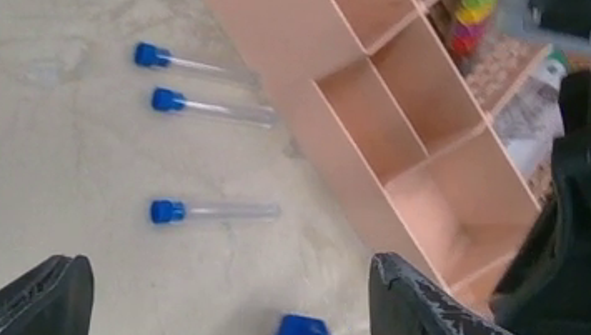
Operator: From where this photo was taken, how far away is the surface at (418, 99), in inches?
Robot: 18 inches.
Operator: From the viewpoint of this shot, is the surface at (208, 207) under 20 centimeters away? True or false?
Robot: False.
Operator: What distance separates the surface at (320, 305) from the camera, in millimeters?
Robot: 445 millimeters.
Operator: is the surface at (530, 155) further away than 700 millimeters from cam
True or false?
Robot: False.
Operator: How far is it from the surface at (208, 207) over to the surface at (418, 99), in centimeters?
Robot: 15 centimeters.
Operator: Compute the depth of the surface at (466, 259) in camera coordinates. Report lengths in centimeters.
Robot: 48 centimeters.
